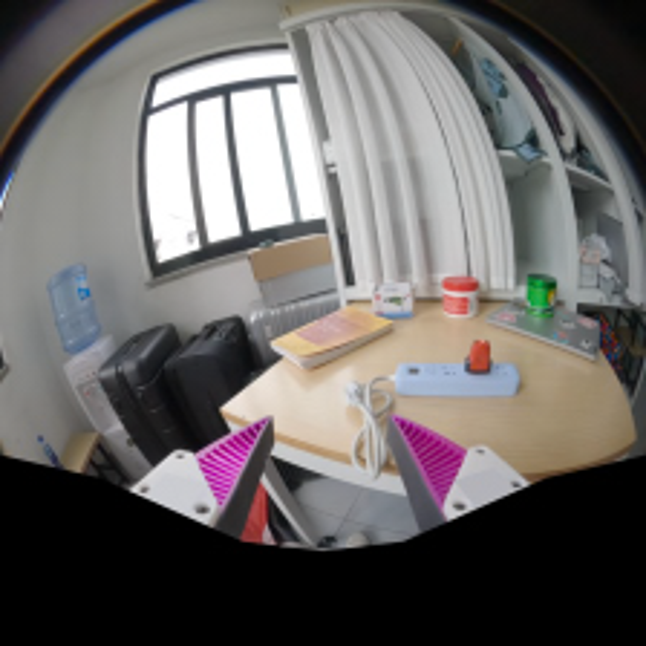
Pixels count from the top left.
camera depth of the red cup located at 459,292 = 53 cm
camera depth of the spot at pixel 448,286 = 55 cm
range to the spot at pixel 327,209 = 74 cm
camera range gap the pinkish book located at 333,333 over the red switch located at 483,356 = 28 cm
